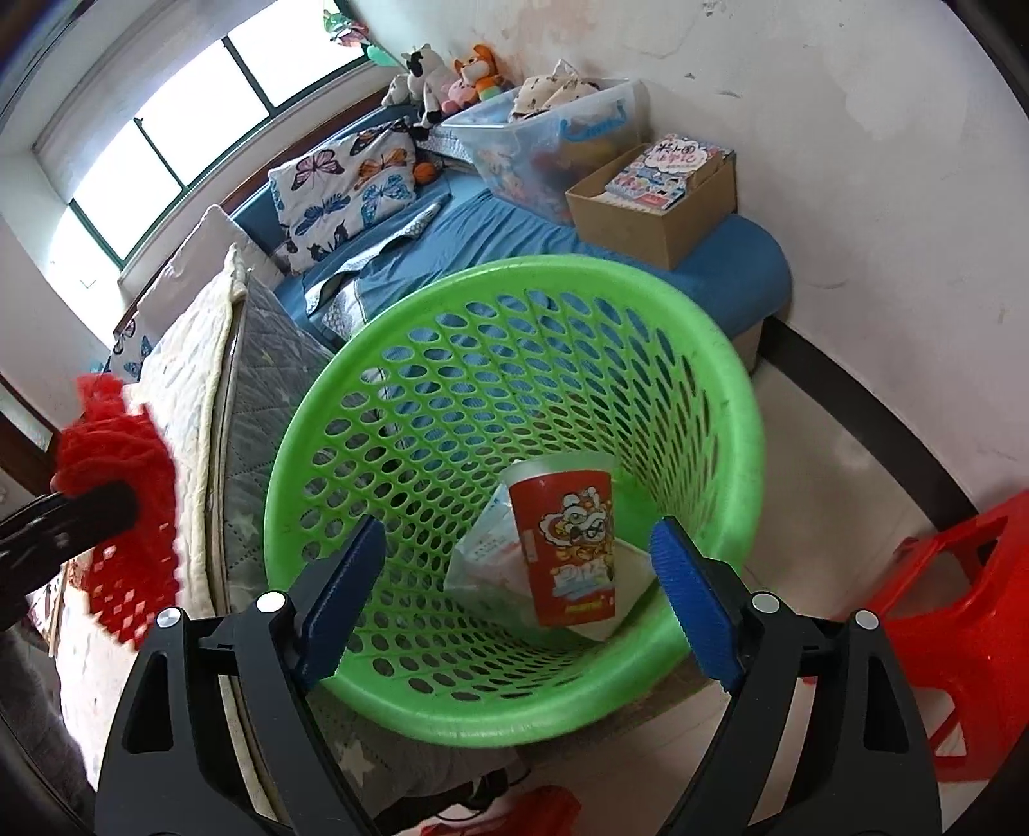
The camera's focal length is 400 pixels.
Planning a pinch grasp on the red paper cup near (566, 546): how wide is it?
Answer:
Roughly 2.5 inches
What's the length of the vector from the red paper cup near (566, 546) to the basket near (739, 412)?
Answer:
Roughly 6.0 inches
Which has the larger distance to the camera, the red paper cup near (566, 546) or the basket near (739, 412)?
Answer:
The red paper cup
